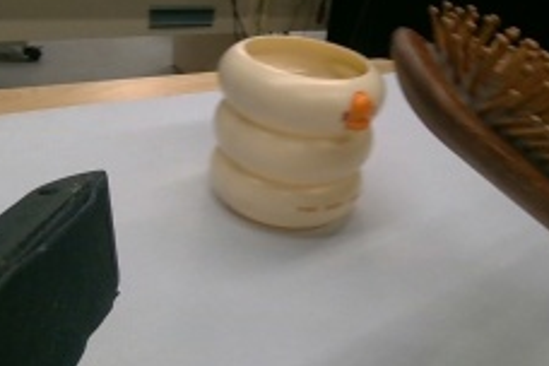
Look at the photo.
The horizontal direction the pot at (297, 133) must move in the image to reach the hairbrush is right.
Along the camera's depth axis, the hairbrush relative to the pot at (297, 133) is closer.
